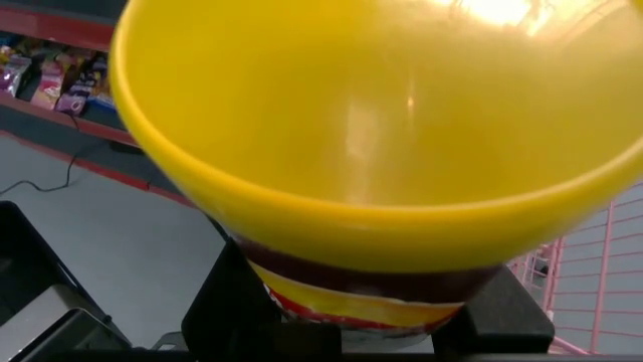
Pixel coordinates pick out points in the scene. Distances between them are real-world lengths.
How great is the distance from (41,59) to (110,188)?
0.556 meters

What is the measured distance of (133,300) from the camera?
1.246m

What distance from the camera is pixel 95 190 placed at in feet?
4.789

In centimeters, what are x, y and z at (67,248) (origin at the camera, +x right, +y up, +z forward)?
(-105.9, -28.5, 137.8)

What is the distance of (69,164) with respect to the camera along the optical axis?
5.064ft

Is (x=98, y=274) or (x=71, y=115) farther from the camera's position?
(x=98, y=274)

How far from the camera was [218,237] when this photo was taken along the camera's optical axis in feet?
4.226

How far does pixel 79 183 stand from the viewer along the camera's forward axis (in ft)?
4.892

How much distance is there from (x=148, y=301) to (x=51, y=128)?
97.7 centimetres

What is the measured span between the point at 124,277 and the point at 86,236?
27.4cm

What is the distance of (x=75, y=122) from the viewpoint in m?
1.007

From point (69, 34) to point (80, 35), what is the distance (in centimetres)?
2.6

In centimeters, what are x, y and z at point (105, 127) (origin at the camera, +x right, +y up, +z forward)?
(-62.3, 15.6, 95.5)

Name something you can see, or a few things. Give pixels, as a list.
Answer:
- lid (382, 121)

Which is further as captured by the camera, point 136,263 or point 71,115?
point 136,263

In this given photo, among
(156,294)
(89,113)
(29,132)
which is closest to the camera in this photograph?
(89,113)

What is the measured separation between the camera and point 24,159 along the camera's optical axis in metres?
1.602

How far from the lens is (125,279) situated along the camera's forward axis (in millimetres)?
1284
